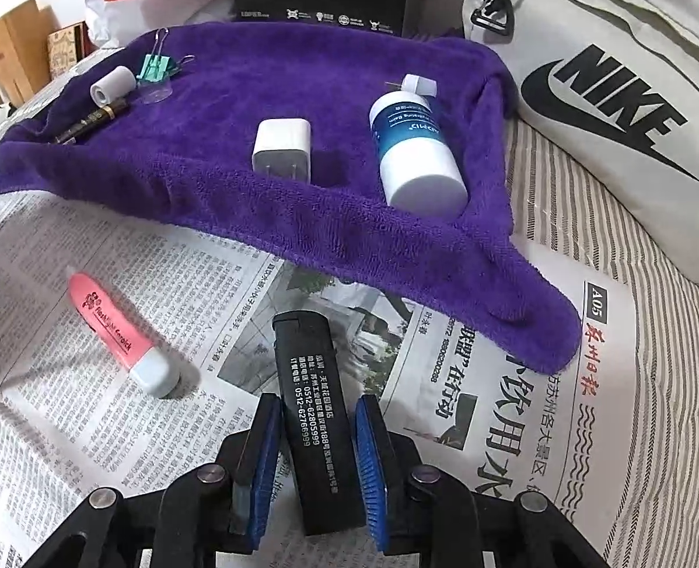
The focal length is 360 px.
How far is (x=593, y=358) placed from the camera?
13.7cm

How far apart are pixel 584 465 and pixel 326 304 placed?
132mm

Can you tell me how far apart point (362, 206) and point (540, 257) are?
10.3 cm

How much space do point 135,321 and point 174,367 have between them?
3.3 cm

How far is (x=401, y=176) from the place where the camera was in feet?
0.47

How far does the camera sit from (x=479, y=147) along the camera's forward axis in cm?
17.2

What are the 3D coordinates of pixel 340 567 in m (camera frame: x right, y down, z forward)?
(-0.001, 0.091, 0.090)

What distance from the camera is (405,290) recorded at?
0.480 ft

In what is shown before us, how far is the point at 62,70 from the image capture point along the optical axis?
20.89 inches

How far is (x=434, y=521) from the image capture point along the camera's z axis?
0.194 feet

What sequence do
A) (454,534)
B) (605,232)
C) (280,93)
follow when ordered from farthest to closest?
(280,93)
(605,232)
(454,534)

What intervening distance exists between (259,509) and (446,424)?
0.08 m

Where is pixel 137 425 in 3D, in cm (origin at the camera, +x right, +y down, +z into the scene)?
(-8.0, 5.3, 11.1)

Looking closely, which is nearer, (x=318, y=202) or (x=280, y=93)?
(x=318, y=202)

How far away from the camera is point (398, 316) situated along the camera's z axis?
0.480 ft

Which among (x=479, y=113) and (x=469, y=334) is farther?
(x=479, y=113)

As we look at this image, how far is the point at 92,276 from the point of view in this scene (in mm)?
146

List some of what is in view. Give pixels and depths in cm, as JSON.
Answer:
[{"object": "purple towel", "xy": [265, 93], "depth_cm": 23.4}, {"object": "white charger", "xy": [283, 148], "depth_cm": 15.5}, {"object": "pink tube", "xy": [119, 335], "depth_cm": 12.0}, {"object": "newspaper", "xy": [90, 443], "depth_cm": 10.3}, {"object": "bottle", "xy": [414, 151], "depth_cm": 14.6}, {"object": "black lighter", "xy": [319, 431], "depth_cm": 10.8}]
